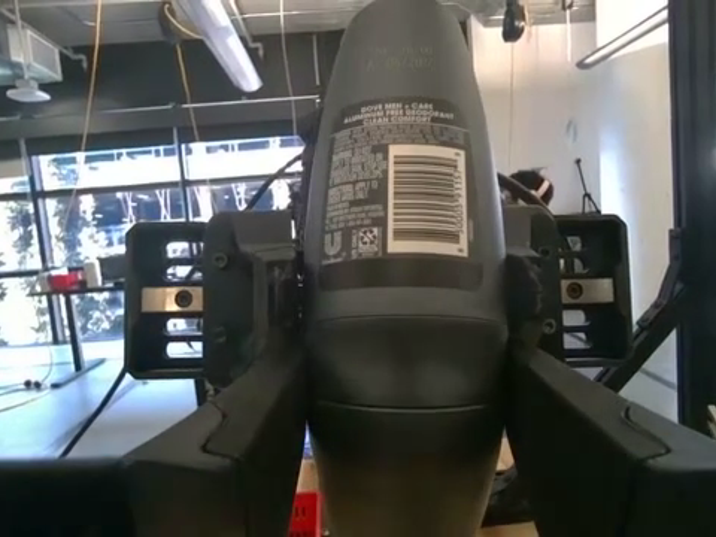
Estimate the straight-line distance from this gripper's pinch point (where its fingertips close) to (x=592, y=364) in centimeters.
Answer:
10.3

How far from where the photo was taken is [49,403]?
351.6cm

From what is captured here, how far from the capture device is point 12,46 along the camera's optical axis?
12.961 feet

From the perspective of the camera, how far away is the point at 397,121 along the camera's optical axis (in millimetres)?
99

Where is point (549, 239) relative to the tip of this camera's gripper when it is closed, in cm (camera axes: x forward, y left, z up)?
(5.3, -5.3, 3.0)

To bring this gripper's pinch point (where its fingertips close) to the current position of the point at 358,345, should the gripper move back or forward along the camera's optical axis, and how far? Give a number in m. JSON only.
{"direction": "back", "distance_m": 0.022}

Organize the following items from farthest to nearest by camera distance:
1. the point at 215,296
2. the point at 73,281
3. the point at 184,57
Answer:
1. the point at 184,57
2. the point at 73,281
3. the point at 215,296

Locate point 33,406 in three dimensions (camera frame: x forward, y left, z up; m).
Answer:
(3.510, 2.357, -1.003)

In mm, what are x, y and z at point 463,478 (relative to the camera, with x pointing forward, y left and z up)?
(87, -19, -38)

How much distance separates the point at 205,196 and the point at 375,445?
462.4 cm

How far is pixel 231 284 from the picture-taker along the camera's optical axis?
6.18 inches

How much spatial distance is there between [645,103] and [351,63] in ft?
13.970

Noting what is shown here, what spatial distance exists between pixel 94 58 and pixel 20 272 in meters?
2.047

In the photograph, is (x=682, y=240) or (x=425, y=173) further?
(x=682, y=240)

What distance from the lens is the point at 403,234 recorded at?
0.091m

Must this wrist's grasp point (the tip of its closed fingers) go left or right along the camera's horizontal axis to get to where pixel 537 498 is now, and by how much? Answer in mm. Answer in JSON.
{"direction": "right", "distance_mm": 19}

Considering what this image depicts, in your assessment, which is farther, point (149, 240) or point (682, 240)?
point (682, 240)

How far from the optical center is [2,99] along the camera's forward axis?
14.265 feet

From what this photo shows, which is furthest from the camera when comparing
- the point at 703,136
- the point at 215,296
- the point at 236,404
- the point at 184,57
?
the point at 184,57

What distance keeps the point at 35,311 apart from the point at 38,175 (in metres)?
1.244

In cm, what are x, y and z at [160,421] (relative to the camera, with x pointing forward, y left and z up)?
(305.8, 125.0, -96.8)

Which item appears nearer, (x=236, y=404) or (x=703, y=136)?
(x=236, y=404)

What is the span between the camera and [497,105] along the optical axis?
4.033 m

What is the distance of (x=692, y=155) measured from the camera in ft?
1.539

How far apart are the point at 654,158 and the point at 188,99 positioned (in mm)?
3879

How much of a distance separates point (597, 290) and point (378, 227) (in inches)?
4.81

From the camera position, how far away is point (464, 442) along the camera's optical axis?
8.5cm
